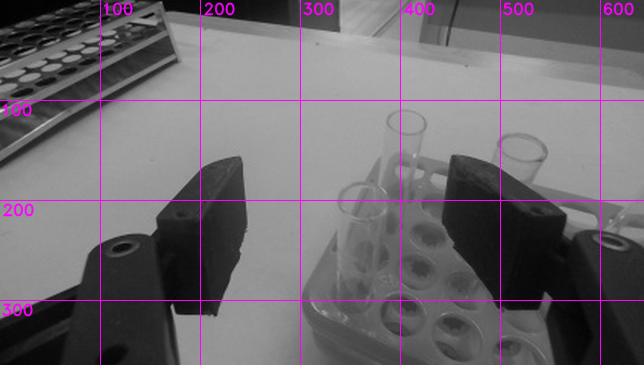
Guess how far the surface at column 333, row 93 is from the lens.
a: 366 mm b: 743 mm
a
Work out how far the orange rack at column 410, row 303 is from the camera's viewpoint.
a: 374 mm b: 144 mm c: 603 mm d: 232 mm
b
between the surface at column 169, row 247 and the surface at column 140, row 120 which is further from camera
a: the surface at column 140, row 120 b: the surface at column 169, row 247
a
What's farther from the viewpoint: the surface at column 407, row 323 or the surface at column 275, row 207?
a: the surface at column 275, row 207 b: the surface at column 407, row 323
a
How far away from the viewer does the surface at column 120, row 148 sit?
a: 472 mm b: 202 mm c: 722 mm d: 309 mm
d
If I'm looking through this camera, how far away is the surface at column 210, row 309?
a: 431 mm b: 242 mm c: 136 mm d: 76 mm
d
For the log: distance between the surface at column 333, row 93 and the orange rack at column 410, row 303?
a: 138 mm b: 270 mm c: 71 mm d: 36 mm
b
